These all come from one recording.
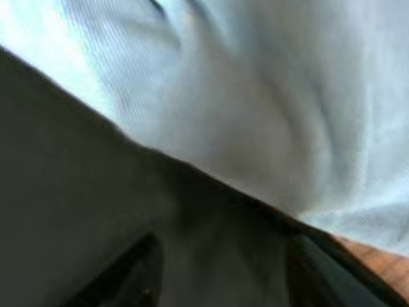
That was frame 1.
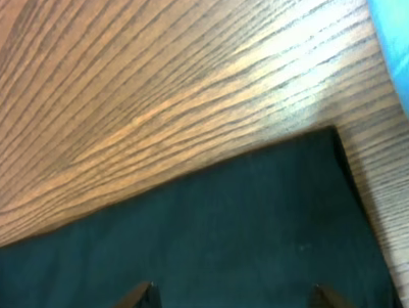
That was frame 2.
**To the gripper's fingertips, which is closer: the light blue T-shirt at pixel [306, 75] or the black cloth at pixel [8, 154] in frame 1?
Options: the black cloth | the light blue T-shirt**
the light blue T-shirt

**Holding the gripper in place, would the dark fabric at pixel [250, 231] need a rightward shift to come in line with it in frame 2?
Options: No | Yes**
No

